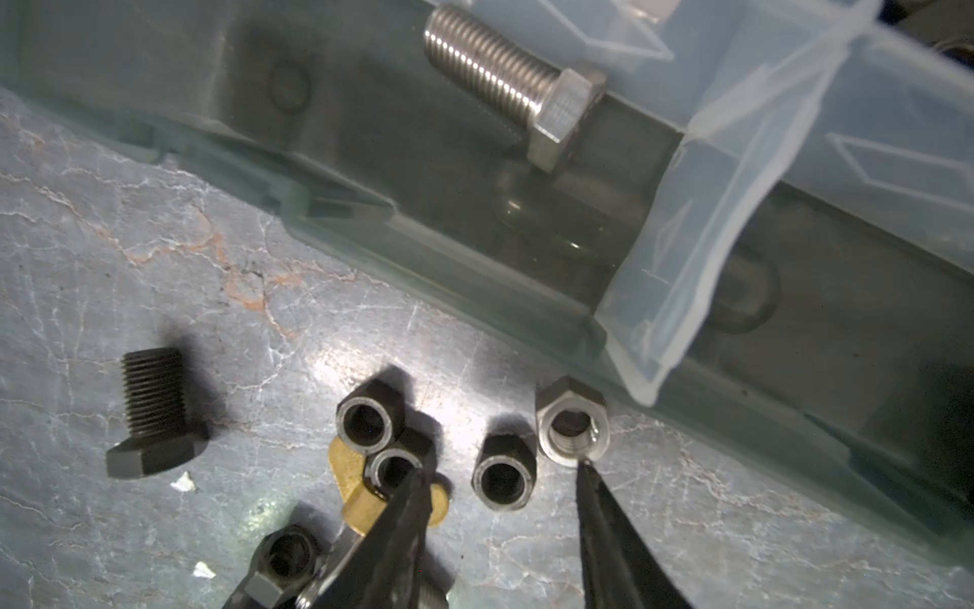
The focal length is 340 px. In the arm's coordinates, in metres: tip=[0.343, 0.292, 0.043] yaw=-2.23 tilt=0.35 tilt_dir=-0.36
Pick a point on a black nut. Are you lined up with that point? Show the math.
Black nut: pixel (503, 477)
Going straight down, the gripper lands at: (514, 443)
Offset right in the picture ≈ -0.004 m
Offset up in the picture ≈ -0.014 m
Picture right, in the arm's axes = (cos(yaw), sin(yaw)) = (cos(-2.23), sin(-2.23)) = (-0.612, -0.790)
Picture up, in the arm's axes = (-sin(yaw), cos(yaw)) = (0.790, -0.612)
Move = offset right × picture right + offset up × picture up = -0.004 × (-0.612, -0.790) + (-0.014) × (0.790, -0.612) = (-0.009, 0.012) m
Goal = tip + move = (0.343, 0.292) + (-0.009, 0.012) = (0.334, 0.304) m
Length of the move = √((-0.009)² + 0.012²) = 0.015 m
Lined up (within 0.02 m)? 0.015 < 0.02, so yes
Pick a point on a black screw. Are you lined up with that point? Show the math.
Black screw: pixel (153, 416)
Going straight down, the gripper lands at: (514, 443)
Offset right in the picture ≈ -0.130 m
Offset up in the picture ≈ 0.005 m
Picture right, in the arm's axes = (cos(yaw), sin(yaw)) = (cos(-2.23), sin(-2.23)) = (-0.612, -0.790)
Picture up, in the arm's axes = (-sin(yaw), cos(yaw)) = (0.790, -0.612)
Move = offset right × picture right + offset up × picture up = -0.130 × (-0.612, -0.790) + 0.005 × (0.790, -0.612) = (0.084, 0.100) m
Goal = tip + move = (0.343, 0.292) + (0.084, 0.100) = (0.427, 0.392) m
Length of the move = √(0.084² + 0.100²) = 0.131 m
Lined up (within 0.02 m)? 0.131 ≥ 0.02, so no
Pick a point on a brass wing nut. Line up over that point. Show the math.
Brass wing nut: pixel (364, 506)
Going straight down, the gripper lands at: (514, 443)
Offset right in the picture ≈ -0.053 m
Offset up in the picture ≈ -0.022 m
Picture right, in the arm's axes = (cos(yaw), sin(yaw)) = (cos(-2.23), sin(-2.23)) = (-0.612, -0.790)
Picture up, in the arm's axes = (-sin(yaw), cos(yaw)) = (0.790, -0.612)
Move = offset right × picture right + offset up × picture up = -0.053 × (-0.612, -0.790) + (-0.022) × (0.790, -0.612) = (0.015, 0.055) m
Goal = tip + move = (0.343, 0.292) + (0.015, 0.055) = (0.358, 0.347) m
Length of the move = √(0.015² + 0.055²) = 0.057 m
Lined up before moving (within 0.02 m)? 0.057 ≥ 0.02, so no
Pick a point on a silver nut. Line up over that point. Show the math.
Silver nut: pixel (570, 430)
Going straight down, the gripper lands at: (514, 443)
Offset right in the picture ≈ 0.020 m
Offset up in the picture ≈ 0.002 m
Picture right, in the arm's axes = (cos(yaw), sin(yaw)) = (cos(-2.23), sin(-2.23)) = (-0.612, -0.790)
Picture up, in the arm's axes = (-sin(yaw), cos(yaw)) = (0.790, -0.612)
Move = offset right × picture right + offset up × picture up = 0.020 × (-0.612, -0.790) + 0.002 × (0.790, -0.612) = (-0.011, -0.017) m
Goal = tip + move = (0.343, 0.292) + (-0.011, -0.017) = (0.332, 0.275) m
Length of the move = √((-0.011)² + (-0.017)²) = 0.02025 m
Lined up before moving (within 0.02 m)? 0.02025 ≥ 0.02, so no
